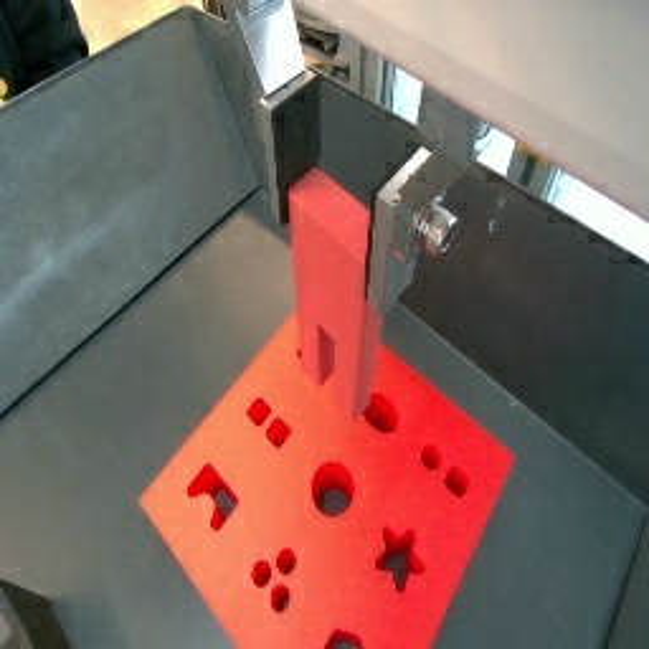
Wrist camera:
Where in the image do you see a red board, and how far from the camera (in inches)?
(343, 482), 14.0 inches
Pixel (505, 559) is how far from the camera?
approximately 13.6 inches
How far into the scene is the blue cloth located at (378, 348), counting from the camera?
not visible
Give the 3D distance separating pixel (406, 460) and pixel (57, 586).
approximately 12.7 inches
